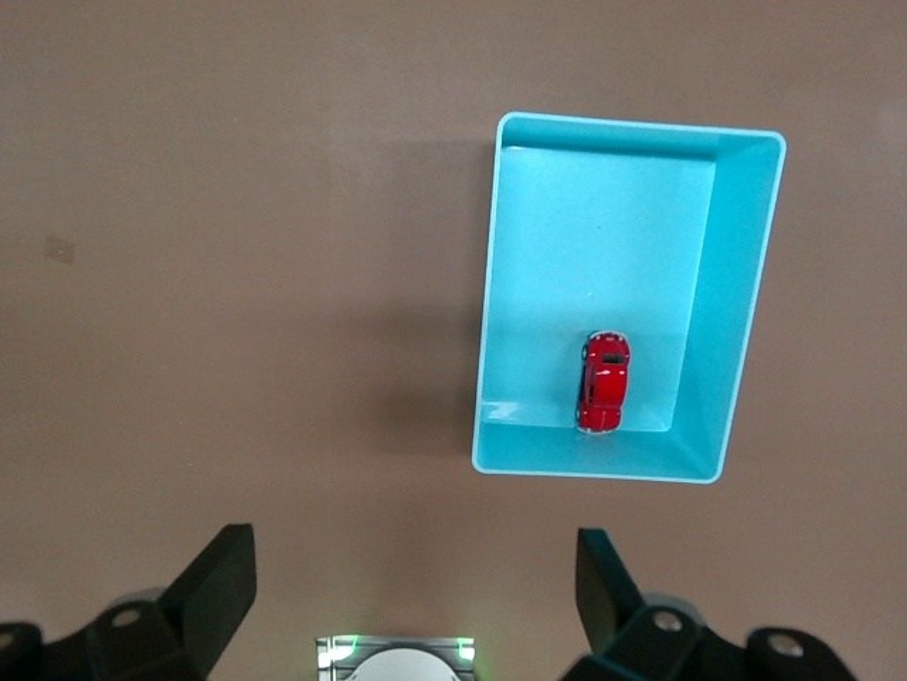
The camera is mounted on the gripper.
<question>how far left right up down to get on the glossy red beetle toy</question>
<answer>0.167 metres right and 0.005 metres up</answer>
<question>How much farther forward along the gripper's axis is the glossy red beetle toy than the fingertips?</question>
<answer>0.399 metres</answer>
